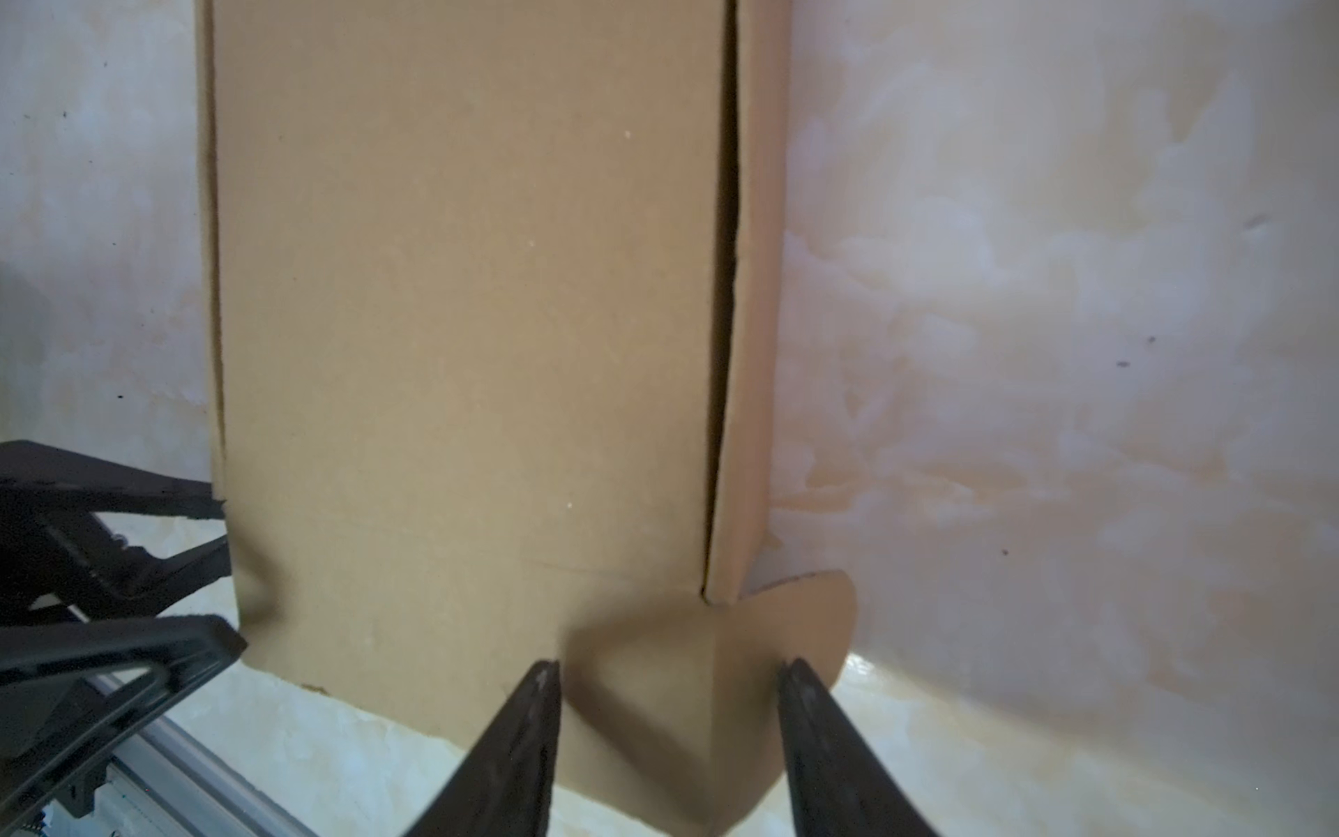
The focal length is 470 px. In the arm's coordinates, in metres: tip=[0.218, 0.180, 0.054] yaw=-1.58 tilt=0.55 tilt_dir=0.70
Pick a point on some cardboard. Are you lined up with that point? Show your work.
Cardboard: pixel (499, 201)
Spot straight below the gripper: (660, 688)
Offset right in the image ≈ -0.033 m
Offset up in the image ≈ 0.093 m
Image right, in the arm's axes = (cos(yaw), sin(yaw)) = (cos(-1.58), sin(-1.58)) = (-0.009, -1.000)
Image up, in the arm's axes = (-sin(yaw), cos(yaw)) = (1.000, -0.009)
Move = offset right × image right + offset up × image up = -0.033 × (-0.009, -1.000) + 0.093 × (1.000, -0.009) = (0.093, 0.032) m
Target = tip + move = (0.218, 0.180) + (0.093, 0.032) = (0.311, 0.212) m
Distance to move = √(0.093² + 0.032²) = 0.098 m
Lined up (within 0.02 m)? 0.098 ≥ 0.02, so no
